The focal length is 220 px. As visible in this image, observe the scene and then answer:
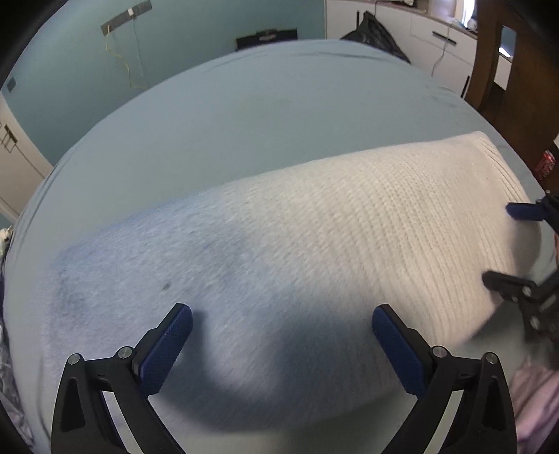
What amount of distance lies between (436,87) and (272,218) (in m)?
0.43

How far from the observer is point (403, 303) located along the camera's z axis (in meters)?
0.11

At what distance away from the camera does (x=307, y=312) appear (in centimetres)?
11.1

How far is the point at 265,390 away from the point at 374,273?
92mm

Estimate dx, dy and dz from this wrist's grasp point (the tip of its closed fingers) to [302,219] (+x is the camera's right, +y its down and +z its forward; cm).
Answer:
(1.3, -4.8, 0.2)

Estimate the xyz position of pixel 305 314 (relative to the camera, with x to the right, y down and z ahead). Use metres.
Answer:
(0.013, 0.039, 0.111)

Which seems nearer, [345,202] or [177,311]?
[177,311]

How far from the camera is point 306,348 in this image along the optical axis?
0.344 feet

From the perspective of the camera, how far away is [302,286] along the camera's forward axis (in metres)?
0.12

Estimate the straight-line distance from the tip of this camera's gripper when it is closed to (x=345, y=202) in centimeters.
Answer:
7.2

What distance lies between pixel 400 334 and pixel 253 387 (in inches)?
3.28

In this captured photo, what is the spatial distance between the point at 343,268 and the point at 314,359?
0.177 ft

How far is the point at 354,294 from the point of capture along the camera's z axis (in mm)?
114

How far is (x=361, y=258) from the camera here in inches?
4.76

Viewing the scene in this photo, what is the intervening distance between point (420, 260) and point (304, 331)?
0.09 meters

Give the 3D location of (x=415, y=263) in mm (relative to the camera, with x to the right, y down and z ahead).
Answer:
(83, 14, 116)

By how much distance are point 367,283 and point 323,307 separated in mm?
29

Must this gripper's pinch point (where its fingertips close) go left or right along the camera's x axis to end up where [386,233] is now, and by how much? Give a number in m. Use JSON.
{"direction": "right", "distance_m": 0.066}

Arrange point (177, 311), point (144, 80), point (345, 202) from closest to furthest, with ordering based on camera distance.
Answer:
point (177, 311), point (345, 202), point (144, 80)

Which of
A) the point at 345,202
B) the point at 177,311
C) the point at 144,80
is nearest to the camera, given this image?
the point at 177,311

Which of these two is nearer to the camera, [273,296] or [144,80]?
[273,296]

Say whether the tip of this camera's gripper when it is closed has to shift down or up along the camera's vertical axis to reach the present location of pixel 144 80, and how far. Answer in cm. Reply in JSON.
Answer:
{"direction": "up", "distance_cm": 100.0}

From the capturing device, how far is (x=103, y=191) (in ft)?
0.72

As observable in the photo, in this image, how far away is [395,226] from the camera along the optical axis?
4.95 inches

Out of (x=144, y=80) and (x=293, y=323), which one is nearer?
(x=293, y=323)

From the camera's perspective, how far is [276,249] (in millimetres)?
127

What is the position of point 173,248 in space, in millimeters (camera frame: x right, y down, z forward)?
(-73, 5, 132)
